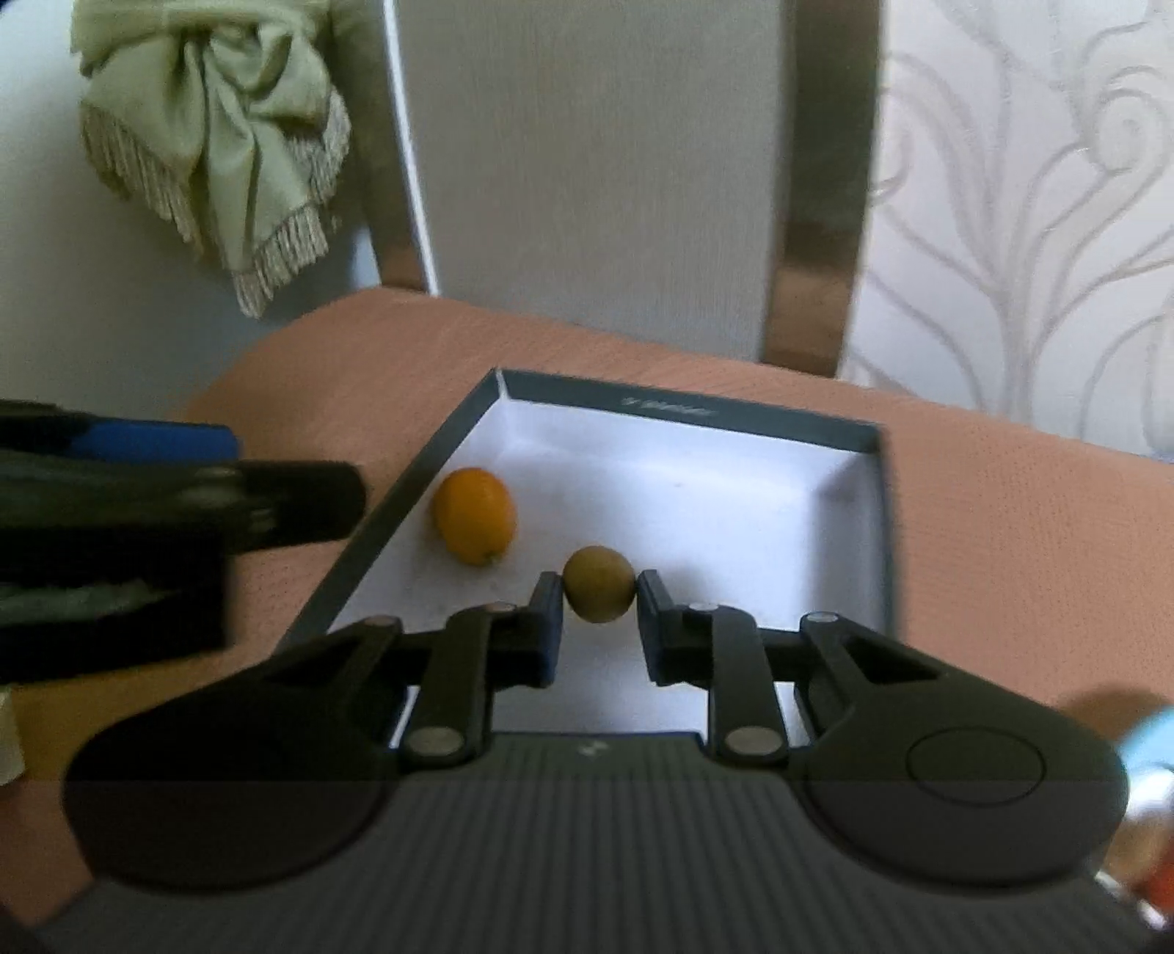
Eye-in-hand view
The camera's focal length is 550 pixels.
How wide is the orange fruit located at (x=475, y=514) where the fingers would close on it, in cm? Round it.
3 centimetres
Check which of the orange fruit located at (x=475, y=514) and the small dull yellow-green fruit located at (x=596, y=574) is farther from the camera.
The orange fruit
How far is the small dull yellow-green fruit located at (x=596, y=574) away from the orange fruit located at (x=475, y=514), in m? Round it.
0.08 metres
